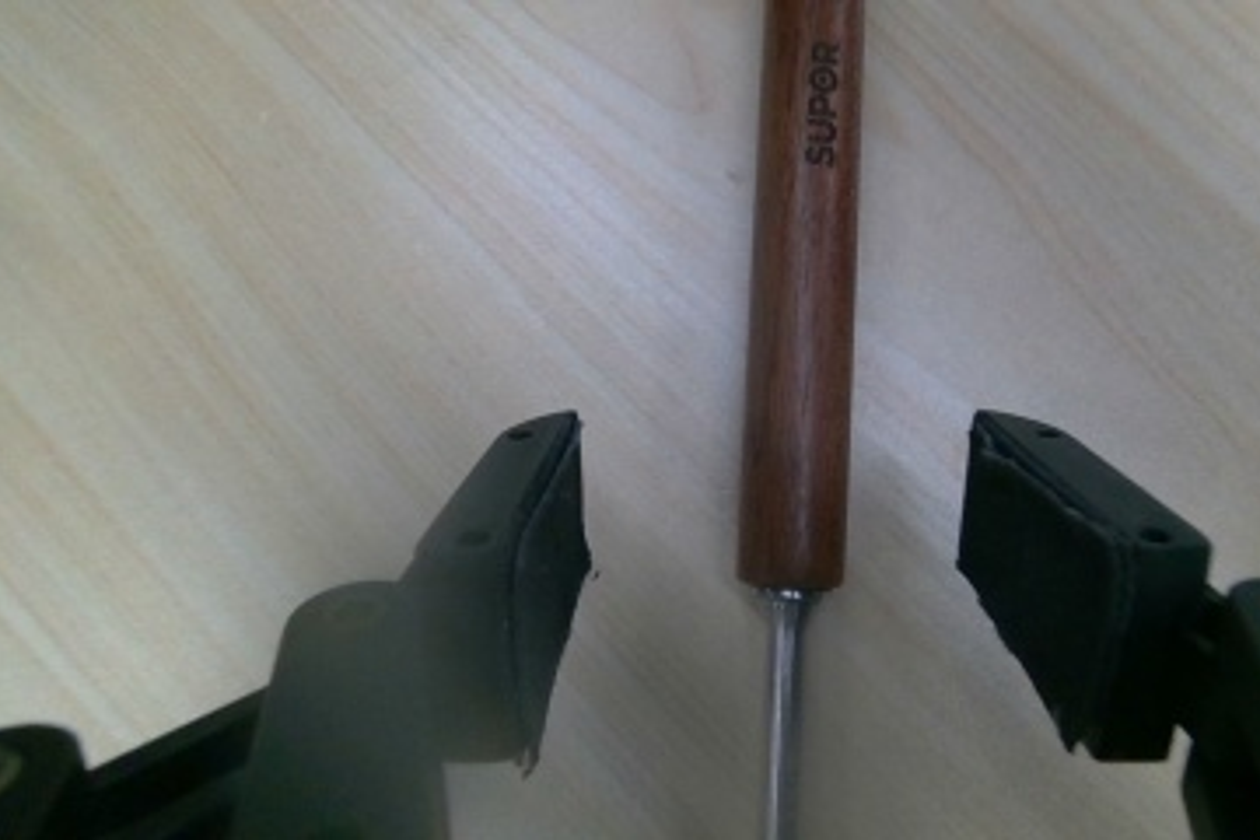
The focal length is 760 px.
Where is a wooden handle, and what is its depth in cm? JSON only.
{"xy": [803, 299], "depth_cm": 12.1}
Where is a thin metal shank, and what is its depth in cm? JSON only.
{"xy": [778, 719], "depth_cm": 12.5}
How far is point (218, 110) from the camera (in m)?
0.147
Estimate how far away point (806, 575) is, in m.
0.115
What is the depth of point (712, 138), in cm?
14.1
